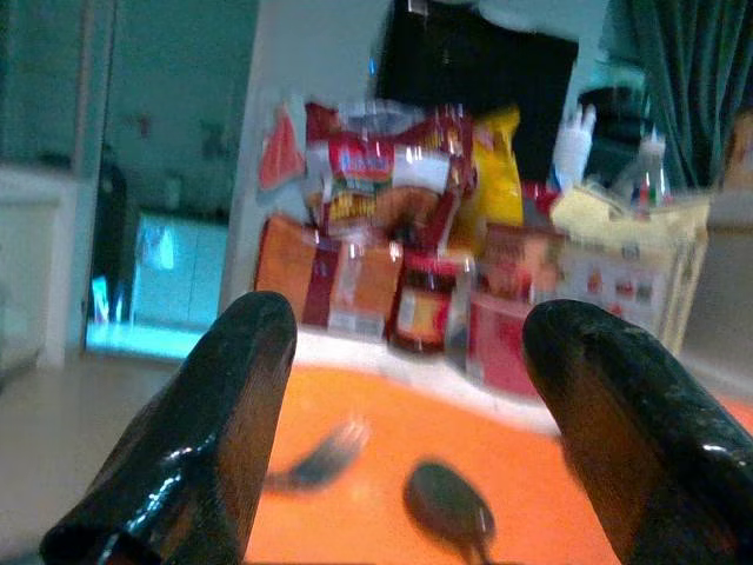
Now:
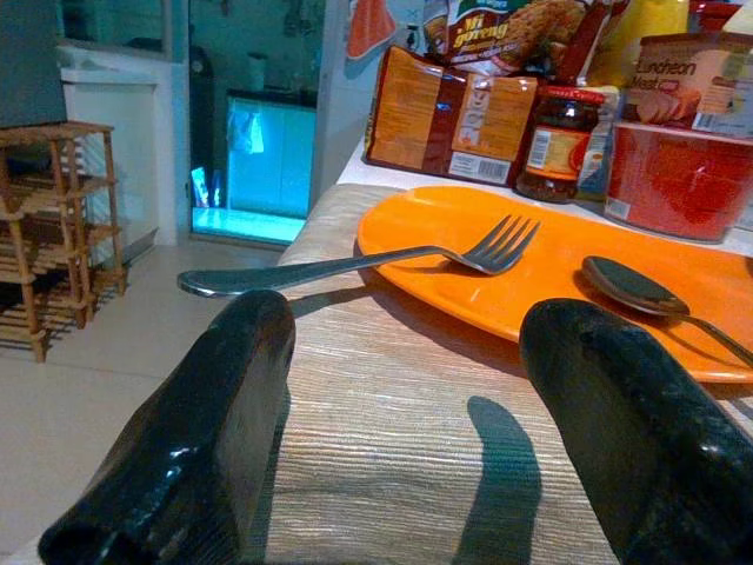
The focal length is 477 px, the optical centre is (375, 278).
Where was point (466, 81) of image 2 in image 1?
[339, 251]
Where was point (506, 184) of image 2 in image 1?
[381, 340]
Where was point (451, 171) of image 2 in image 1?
[329, 329]
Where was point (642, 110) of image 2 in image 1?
[491, 281]
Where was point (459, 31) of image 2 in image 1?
[332, 208]
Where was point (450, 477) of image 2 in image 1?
out of view
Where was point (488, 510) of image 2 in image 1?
out of view
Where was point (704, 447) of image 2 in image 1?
on the gripper
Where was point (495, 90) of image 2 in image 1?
[367, 259]
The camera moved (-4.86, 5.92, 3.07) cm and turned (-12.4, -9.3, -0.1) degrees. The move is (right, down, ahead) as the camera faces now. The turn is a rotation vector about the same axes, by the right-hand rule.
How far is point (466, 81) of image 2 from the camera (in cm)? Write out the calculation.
Same point in image 1: (339, 251)
Lens distortion: small
Without the rotation = (339, 251) rotated by (12.4, 9.3, 0.1) degrees = (417, 144)
Shift in y = 144 − 81 = 63 px
Pixels from centre = 144 − 278 = -134 px
Depth = (focal length × move down − pixels from centre × move ahead) ÷ shift = (477 × 5.92 − (-134) × 3.07) ÷ 63 = (2823.84 − (-411.38)) ÷ 63 = 3235.22 ÷ 63 = 51.4 cm
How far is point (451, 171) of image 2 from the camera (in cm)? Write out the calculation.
Same point in image 1: (329, 329)
Lens distortion: small
Without the rotation = (329, 329) rotated by (12.4, 9.3, 0.1) degrees = (407, 225)
Shift in y = 225 − 171 = 54 px
Pixels from centre = 225 − 278 = -53 px
Depth = (focal length × move down − pixels from centre × move ahead) ÷ shift = (477 × 5.92 − (-53) × 3.07) ÷ 54 = (2823.84 − (-162.71)) ÷ 54 = 2986.55 ÷ 54 = 55.3 cm
